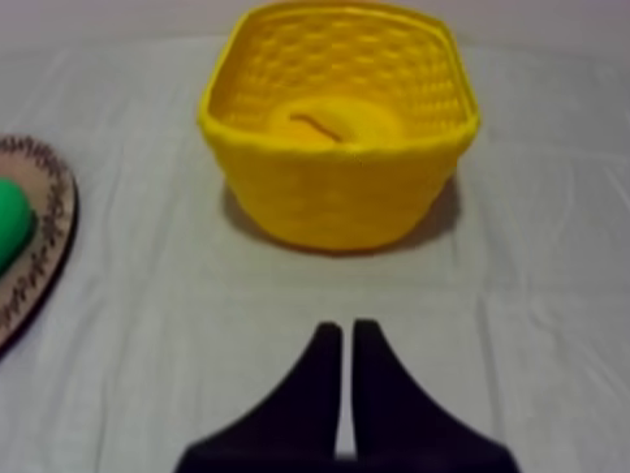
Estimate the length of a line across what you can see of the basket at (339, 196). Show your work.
Real span ≈ 17.0 cm
Opposite edges: (199, 125), (479, 125)
Apparent span = 479 - 199 = 280 px
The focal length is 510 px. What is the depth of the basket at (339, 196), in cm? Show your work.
Distance from the camera = focal length * real span / apparent span = 510 * 17.0 / 280 = 31.0 cm
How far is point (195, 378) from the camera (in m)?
0.292
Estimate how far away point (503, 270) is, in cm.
36.6
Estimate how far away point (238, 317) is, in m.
0.324
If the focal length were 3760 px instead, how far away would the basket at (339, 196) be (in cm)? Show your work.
Distance from the camera = focal length * real span / apparent span = 3760 * 17.0 / 280 = 228.3 cm
